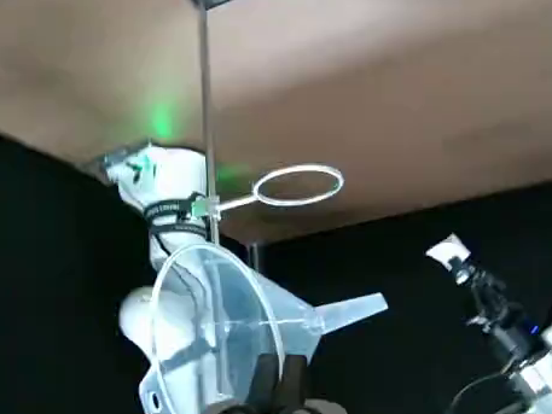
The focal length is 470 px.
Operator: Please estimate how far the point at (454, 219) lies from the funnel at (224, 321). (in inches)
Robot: approximately 51 in
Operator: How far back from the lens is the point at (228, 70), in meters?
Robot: approximately 0.77 m
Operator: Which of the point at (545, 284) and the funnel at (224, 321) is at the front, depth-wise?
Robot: the funnel at (224, 321)
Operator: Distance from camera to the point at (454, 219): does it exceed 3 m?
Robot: no
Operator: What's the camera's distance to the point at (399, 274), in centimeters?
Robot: approximately 140 cm
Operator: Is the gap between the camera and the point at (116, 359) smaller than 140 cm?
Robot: yes
